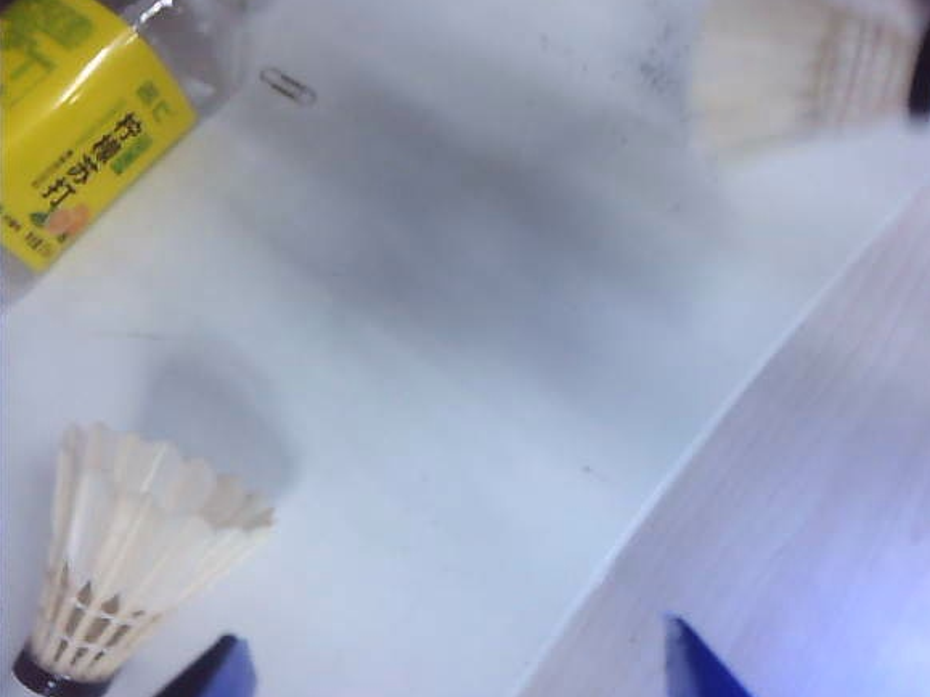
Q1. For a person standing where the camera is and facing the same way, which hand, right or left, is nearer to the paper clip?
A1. left

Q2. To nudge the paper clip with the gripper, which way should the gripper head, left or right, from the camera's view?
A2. left

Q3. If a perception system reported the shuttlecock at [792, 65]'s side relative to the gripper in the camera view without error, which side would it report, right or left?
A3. right

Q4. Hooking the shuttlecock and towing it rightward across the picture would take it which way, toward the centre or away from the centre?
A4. away from the centre

